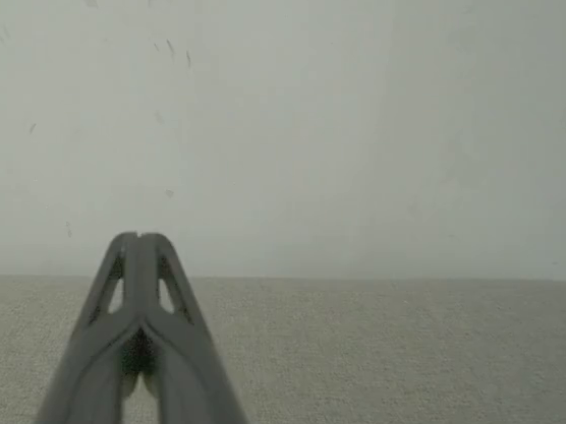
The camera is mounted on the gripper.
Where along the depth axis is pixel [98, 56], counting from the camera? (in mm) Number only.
488
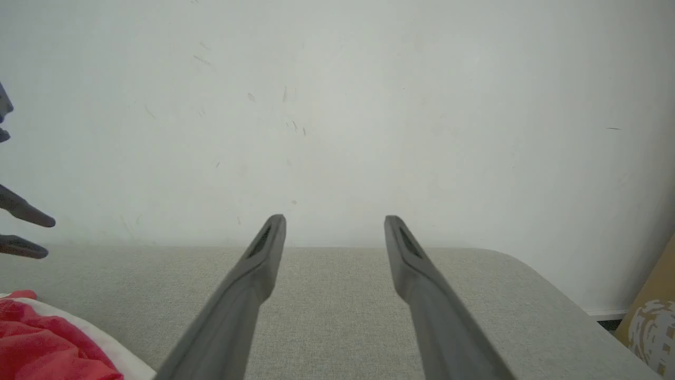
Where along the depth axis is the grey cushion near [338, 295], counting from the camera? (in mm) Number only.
337
